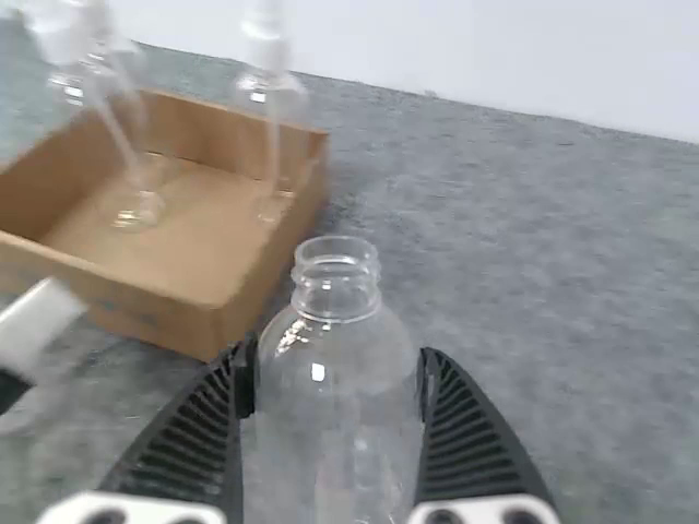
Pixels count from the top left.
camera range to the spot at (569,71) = 49cm
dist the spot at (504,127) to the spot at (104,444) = 45cm
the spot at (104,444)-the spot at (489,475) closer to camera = the spot at (489,475)
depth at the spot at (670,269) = 40cm
